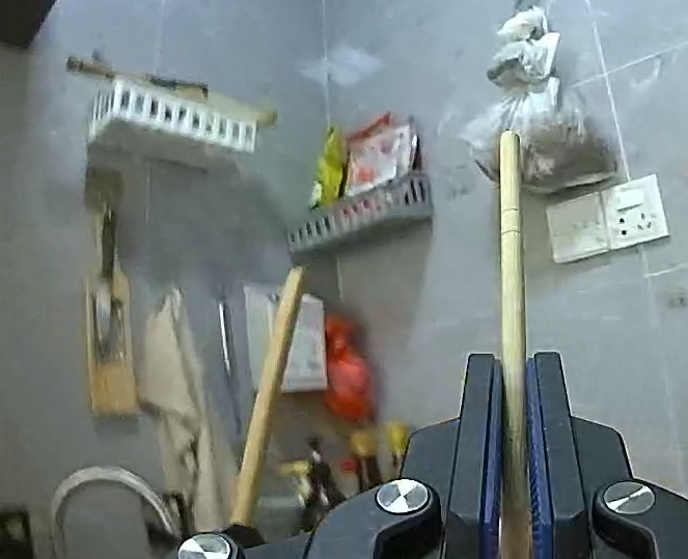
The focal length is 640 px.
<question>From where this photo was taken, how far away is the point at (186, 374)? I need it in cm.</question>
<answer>89cm</answer>
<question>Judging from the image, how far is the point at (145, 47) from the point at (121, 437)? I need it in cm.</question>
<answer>62cm</answer>
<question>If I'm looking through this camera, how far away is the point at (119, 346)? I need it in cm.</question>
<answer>87cm</answer>
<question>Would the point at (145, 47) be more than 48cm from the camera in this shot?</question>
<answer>yep</answer>
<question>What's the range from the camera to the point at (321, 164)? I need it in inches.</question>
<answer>43in</answer>
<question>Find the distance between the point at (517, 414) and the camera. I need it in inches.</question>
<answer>4in</answer>
